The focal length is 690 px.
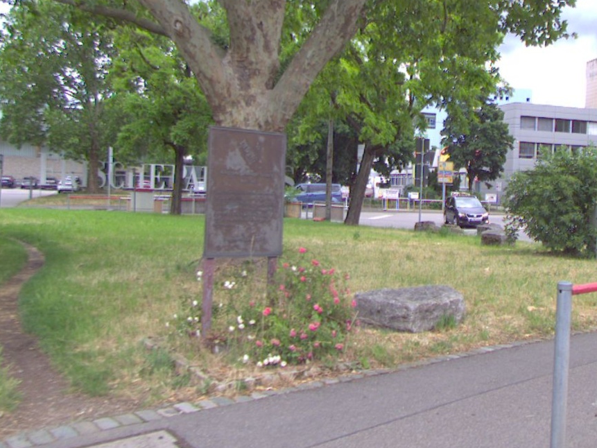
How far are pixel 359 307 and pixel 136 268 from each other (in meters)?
4.47

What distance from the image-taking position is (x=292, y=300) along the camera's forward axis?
5.49 meters

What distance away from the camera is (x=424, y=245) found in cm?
1824

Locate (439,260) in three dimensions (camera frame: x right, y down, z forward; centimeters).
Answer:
(281, 69, 1349)

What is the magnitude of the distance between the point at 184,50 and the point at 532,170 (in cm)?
1057

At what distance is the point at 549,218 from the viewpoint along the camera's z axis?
16.3 metres

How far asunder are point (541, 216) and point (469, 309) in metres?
9.77

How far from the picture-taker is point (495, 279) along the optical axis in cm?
963

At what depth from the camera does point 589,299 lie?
8.26m

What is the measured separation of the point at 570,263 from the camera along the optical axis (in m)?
12.8

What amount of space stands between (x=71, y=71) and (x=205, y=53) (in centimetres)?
5518

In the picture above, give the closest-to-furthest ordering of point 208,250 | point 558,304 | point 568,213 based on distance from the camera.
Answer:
point 208,250 < point 558,304 < point 568,213

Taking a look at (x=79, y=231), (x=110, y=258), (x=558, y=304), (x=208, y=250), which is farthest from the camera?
(x=79, y=231)

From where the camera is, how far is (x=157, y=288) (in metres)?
8.41

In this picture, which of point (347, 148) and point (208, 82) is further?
point (347, 148)

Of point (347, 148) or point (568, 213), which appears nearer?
point (568, 213)

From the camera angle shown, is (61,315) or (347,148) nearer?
(61,315)

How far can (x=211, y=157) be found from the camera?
5440mm

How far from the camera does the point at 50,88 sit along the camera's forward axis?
191 feet

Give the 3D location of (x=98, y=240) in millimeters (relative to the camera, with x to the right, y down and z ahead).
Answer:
(-5204, 390, 18570)

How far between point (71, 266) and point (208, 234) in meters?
6.59

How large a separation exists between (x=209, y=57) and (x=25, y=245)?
10.3m

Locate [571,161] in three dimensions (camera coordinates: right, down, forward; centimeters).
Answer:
(681, -148, 1661)
